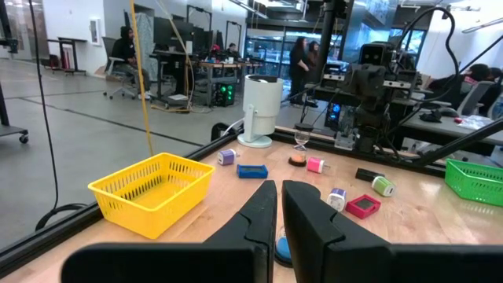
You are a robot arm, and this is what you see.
Which way to the yellow tray at pixel <145, 196> from the tool tip, left or right?
Left

Robot, how far forward along the gripper's pointing direction is the yellow tray at pixel <145, 196> from your fingertips?
Roughly 0.263 m

